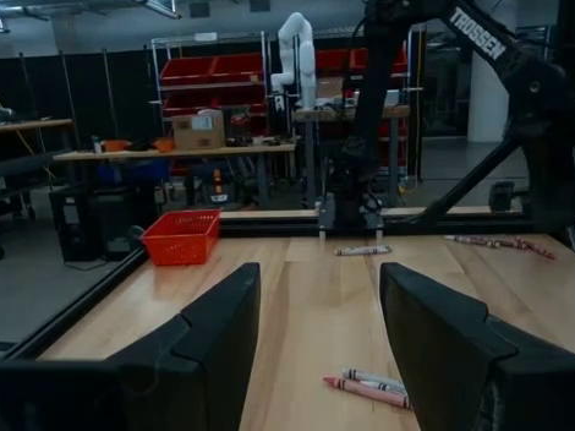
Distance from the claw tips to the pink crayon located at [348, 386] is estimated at 29.9 centimetres.
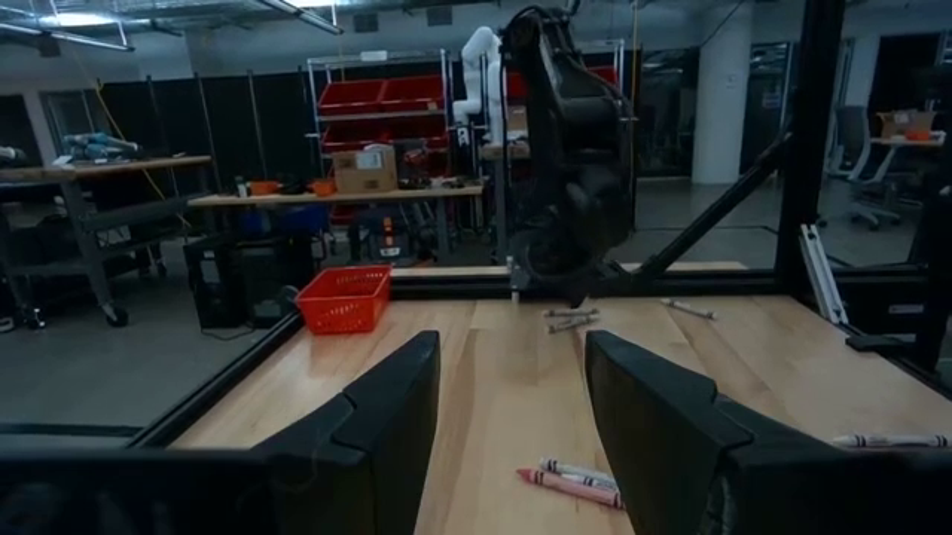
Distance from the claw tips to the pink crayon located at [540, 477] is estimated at 30.2 centimetres.
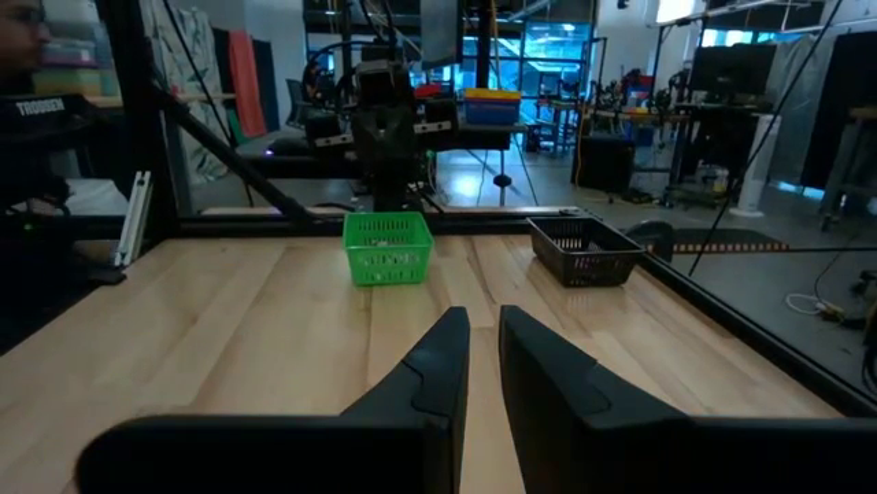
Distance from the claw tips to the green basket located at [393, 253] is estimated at 44.7 centimetres.
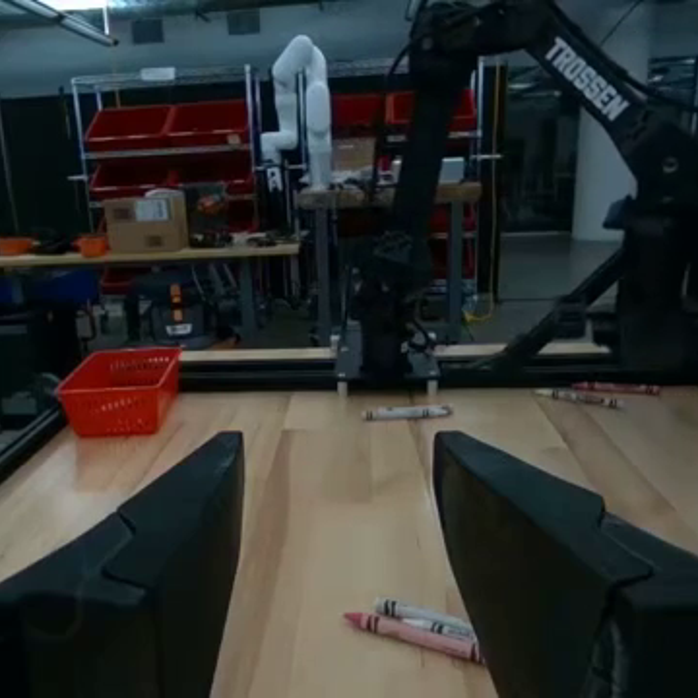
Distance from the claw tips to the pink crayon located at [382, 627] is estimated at 29.9 centimetres.
